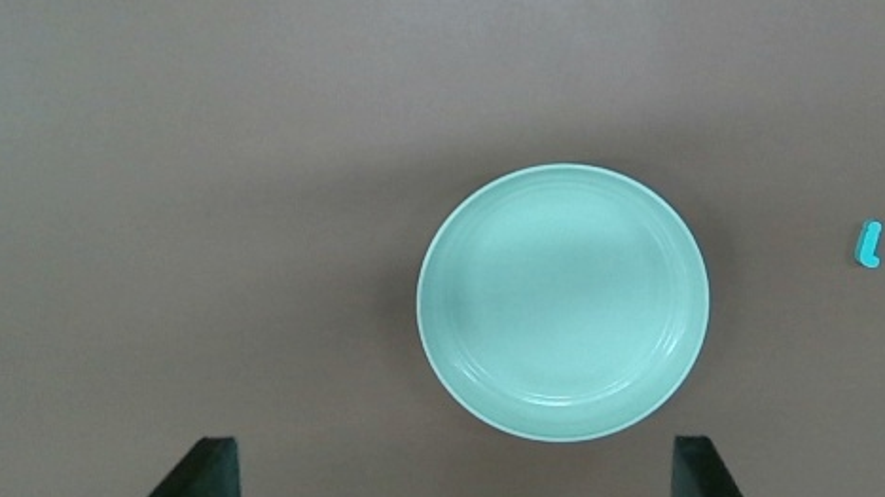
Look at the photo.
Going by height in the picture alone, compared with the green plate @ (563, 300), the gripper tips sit lower.
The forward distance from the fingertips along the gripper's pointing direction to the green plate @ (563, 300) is 0.348 m.
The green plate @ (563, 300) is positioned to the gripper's right.
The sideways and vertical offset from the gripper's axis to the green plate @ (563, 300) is 0.051 m to the right and 0.056 m down.
